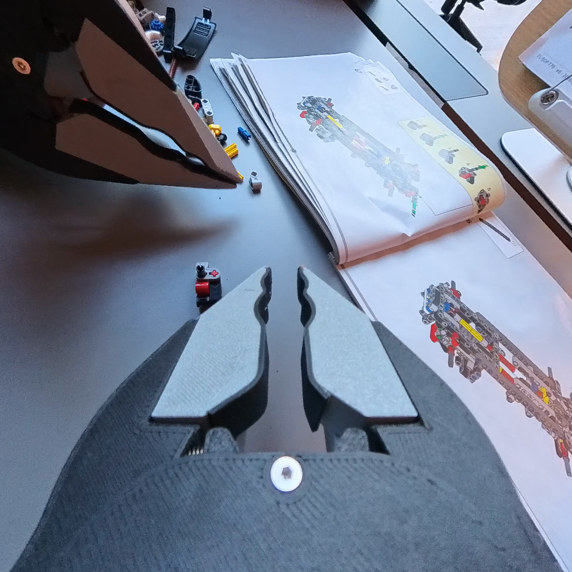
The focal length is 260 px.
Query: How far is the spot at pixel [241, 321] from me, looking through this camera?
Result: 9.4 centimetres.
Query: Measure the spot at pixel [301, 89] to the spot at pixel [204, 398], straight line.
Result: 33.1 centimetres.
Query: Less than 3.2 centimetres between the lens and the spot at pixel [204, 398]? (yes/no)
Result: No.
